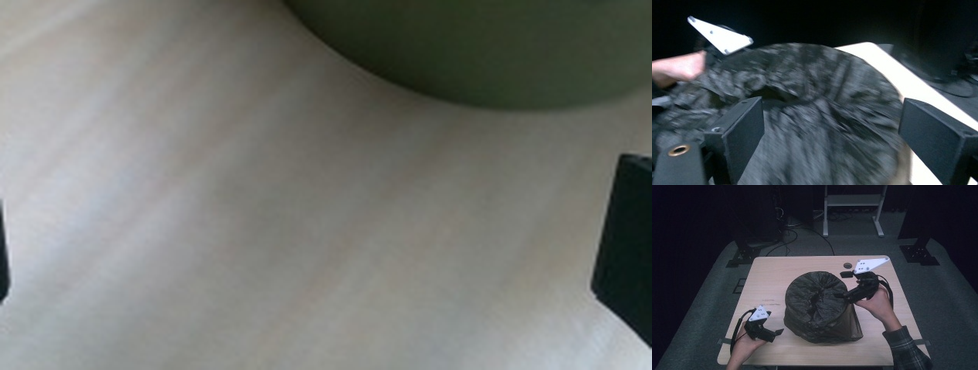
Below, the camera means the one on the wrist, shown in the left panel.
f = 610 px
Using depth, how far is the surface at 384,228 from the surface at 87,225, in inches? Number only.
3.2

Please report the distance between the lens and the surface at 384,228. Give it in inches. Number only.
6.7

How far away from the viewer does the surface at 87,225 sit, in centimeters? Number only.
16.1

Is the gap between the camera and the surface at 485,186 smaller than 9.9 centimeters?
no

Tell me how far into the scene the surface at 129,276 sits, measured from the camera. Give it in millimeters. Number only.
157

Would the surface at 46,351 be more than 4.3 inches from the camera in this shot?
yes

